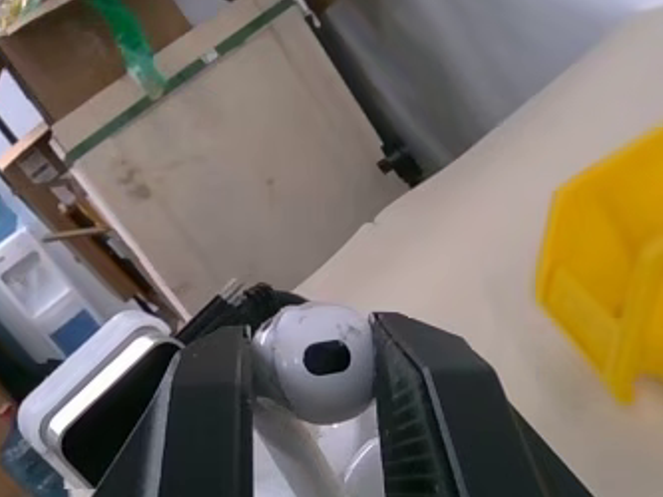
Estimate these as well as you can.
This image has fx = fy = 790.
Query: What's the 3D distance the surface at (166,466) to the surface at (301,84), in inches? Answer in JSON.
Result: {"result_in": 42.8}
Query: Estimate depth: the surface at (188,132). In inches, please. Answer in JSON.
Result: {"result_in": 42.1}
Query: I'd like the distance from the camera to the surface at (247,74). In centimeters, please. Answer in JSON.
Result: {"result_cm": 109.4}
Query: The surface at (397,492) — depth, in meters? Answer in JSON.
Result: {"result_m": 0.080}
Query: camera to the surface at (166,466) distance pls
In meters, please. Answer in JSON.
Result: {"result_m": 0.066}
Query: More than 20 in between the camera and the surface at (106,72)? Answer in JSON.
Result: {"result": true}
